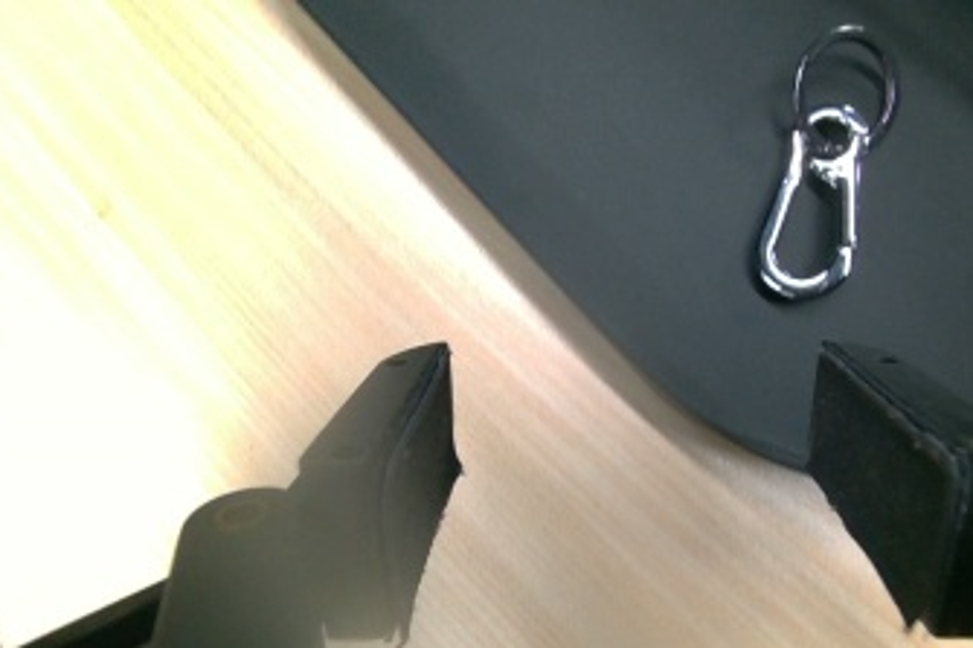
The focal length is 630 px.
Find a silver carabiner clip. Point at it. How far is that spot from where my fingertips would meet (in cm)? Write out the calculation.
Where the fingertips would meet: pixel (626, 385), depth ~ 11.2 cm
Silver carabiner clip: pixel (837, 167), depth ~ 16.1 cm
Ahead = object depth - fingertip depth = 16.1 - 11.2 = 4.9 cm
Right of the fingertips ~ 5.8 cm
Down from the fingertips ~ -5.3 cm
Total distance = sqrt(ahead**2 + right**2 + down**2) = sqrt(4.9**2 + 5.8**2 + (-5.3)**2) = 9.3 cm
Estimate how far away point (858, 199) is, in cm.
16.1
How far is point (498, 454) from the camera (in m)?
0.16
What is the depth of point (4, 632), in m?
0.16
